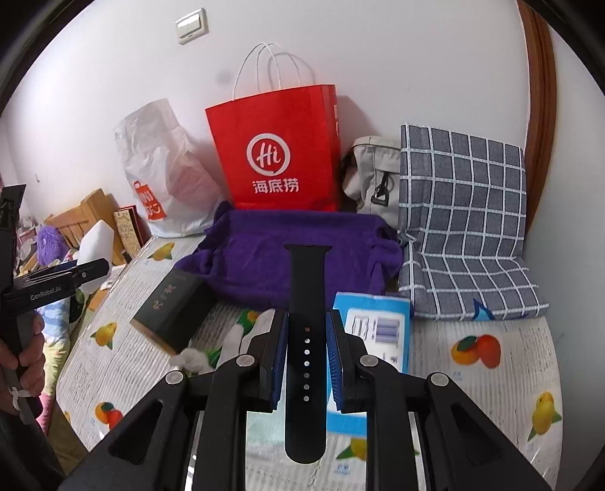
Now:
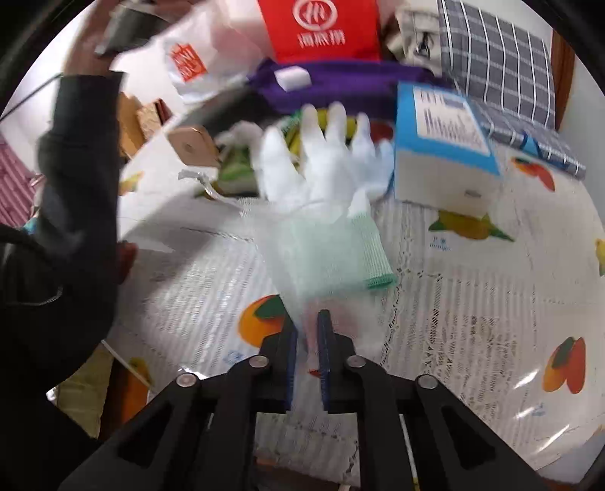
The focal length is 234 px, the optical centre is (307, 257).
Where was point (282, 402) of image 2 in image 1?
on the gripper
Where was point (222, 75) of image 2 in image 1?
[182, 220]
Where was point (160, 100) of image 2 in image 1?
[134, 207]
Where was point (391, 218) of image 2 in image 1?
hidden
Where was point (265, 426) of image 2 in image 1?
out of view
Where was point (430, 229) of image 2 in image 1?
[338, 457]
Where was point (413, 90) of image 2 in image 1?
[347, 314]
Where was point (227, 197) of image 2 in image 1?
hidden
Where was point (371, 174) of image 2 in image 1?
hidden
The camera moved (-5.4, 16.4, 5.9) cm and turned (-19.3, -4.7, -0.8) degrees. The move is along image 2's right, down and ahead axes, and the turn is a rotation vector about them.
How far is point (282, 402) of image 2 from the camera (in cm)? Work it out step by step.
Match in image 1: it moves with the camera, so can't triangulate
Depth by eye ≈ 6.4 cm
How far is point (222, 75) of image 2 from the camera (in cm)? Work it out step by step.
Match in image 1: (182, 220)
Lens distortion: too large to triangulate
Depth by eye ≈ 37.1 cm
